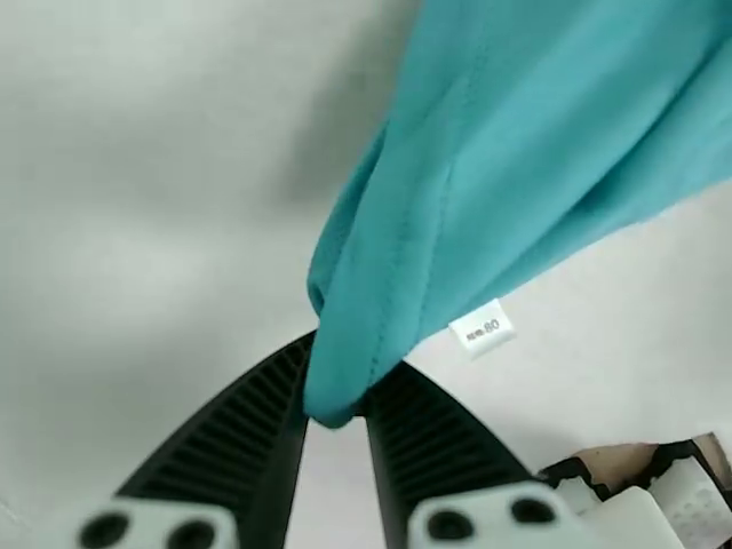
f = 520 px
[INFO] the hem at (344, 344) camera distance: 114 mm
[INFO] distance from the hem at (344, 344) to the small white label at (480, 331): 98 mm
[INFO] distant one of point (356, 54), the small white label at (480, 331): the small white label at (480, 331)
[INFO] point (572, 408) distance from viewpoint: 225 mm
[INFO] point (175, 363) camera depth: 191 mm
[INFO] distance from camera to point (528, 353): 207 mm
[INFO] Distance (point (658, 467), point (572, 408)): 70 mm
